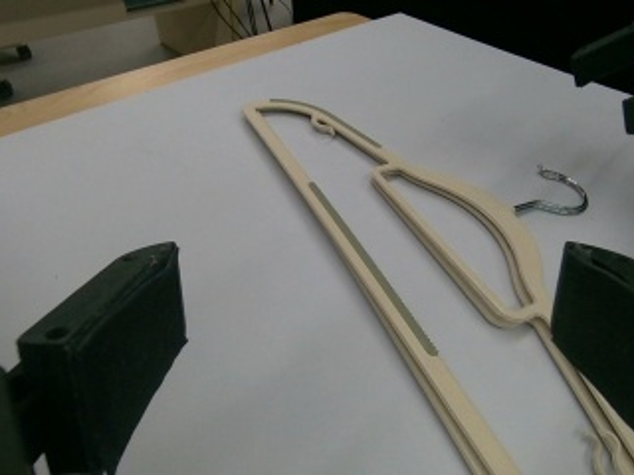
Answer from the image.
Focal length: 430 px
<question>Looking at this photo, what's the depth of the surface at column 68, row 382?</question>
<answer>roughly 60 mm</answer>
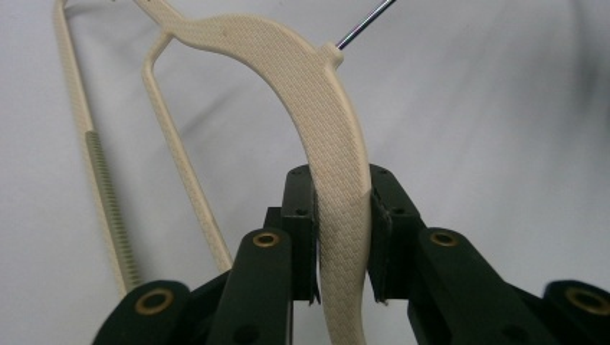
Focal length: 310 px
<question>Looking at this photo, what's the depth of the metal hook near column 364, row 22?</question>
<answer>roughly 248 mm</answer>
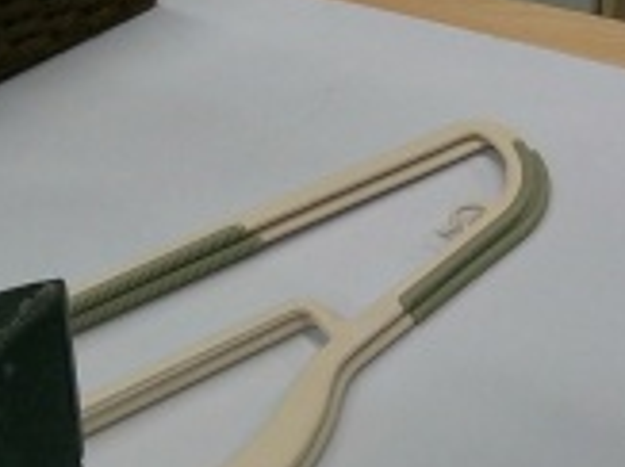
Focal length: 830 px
<question>Looking at this photo, what's the depth of the surface at column 607, row 445?</question>
<answer>roughly 251 mm</answer>
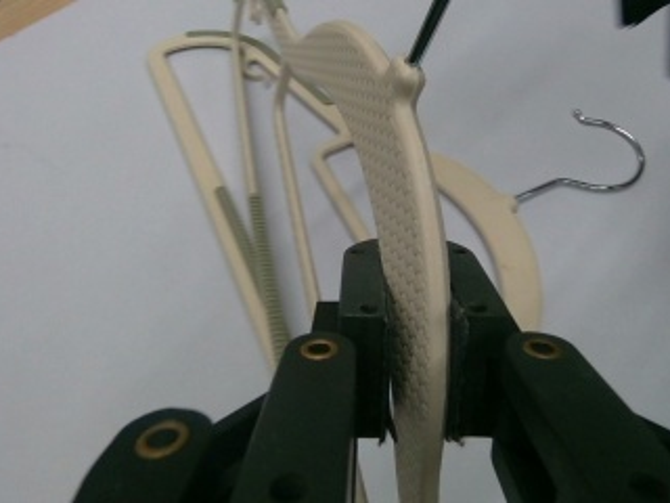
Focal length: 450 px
<question>Looking at this photo, what's the depth of the loose metal hook near column 641, row 158?</question>
<answer>roughly 217 mm</answer>
